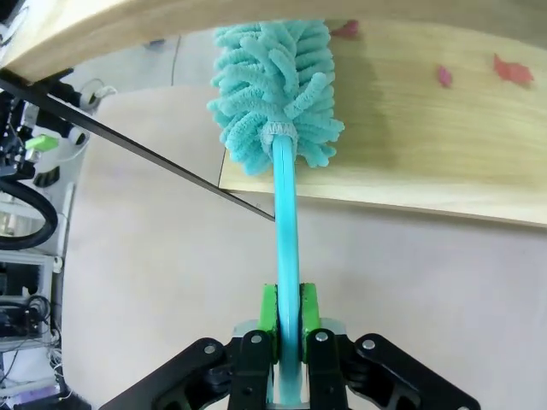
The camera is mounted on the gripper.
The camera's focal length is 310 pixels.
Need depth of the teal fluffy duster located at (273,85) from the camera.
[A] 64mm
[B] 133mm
B
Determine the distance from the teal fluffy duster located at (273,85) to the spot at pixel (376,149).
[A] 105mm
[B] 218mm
A
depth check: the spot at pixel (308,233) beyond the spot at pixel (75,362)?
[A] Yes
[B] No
B
